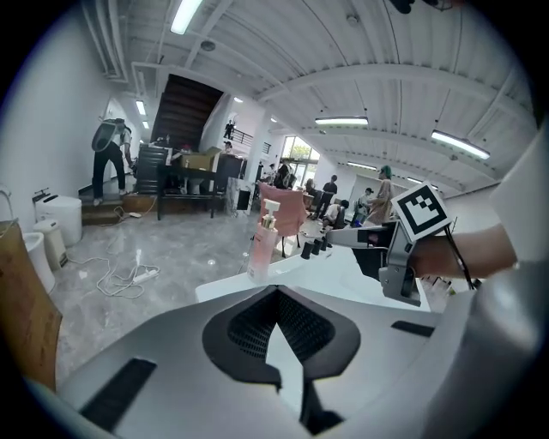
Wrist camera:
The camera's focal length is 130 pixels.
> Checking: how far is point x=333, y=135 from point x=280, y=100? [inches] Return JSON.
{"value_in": 67.1}
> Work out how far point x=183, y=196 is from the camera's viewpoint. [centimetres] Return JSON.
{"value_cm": 200.5}
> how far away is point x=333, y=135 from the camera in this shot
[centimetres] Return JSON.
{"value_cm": 308.8}
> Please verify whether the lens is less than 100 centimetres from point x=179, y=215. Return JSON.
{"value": false}
